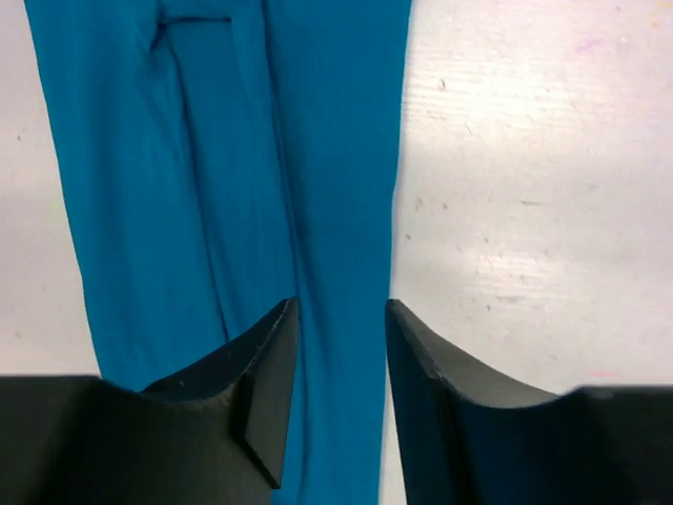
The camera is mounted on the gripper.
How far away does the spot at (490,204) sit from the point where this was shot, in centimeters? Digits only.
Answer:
24.2
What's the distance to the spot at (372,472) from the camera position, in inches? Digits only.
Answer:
11.7
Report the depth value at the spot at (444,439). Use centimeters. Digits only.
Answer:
6.3
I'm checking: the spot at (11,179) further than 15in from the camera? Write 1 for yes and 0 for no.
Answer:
0
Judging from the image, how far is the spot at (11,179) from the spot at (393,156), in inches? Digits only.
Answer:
9.9
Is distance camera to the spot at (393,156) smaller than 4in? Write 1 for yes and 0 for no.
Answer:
0
